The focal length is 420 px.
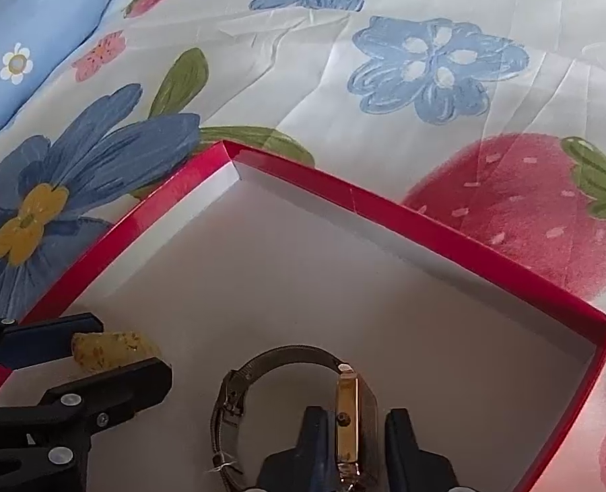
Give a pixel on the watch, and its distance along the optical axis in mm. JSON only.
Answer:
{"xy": [349, 423], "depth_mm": 109}

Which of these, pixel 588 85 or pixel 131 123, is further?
pixel 131 123

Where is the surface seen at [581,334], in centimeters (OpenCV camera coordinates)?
(8.9, 2.6, 10.9)

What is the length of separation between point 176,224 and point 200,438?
11.7 centimetres

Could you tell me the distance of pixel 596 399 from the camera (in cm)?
10.6

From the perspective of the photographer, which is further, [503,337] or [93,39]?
[93,39]

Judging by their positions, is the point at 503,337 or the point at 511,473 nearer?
the point at 511,473

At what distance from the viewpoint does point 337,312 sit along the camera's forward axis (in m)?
0.152

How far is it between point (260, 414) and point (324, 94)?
7.75 inches

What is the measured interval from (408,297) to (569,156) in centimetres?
11.2

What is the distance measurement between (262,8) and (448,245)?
0.930ft

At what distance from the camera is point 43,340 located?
0.153 metres

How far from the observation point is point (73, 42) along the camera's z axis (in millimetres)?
434

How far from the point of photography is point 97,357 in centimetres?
14.9

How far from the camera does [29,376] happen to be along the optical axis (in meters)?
0.169

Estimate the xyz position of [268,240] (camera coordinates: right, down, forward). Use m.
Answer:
(-0.016, -0.003, 0.187)

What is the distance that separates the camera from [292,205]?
19.5cm

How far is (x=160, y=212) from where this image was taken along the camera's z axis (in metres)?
0.213
